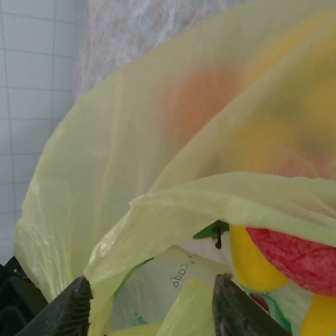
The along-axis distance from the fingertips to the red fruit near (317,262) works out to 2.8cm.
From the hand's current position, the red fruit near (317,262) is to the right.
